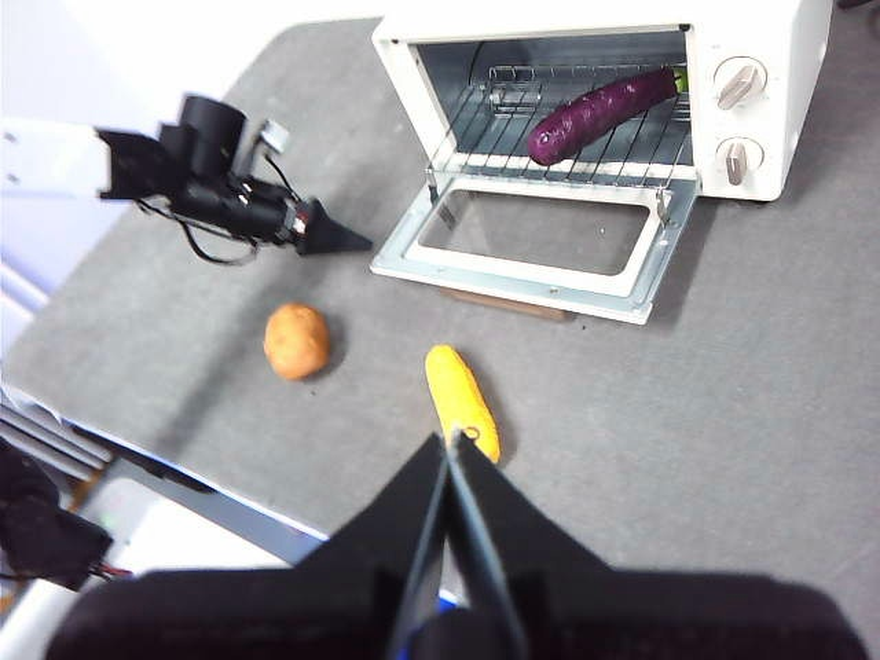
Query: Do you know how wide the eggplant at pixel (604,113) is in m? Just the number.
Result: 0.042
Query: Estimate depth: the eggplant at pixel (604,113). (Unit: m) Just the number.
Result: 0.552
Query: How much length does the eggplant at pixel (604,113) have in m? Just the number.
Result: 0.158
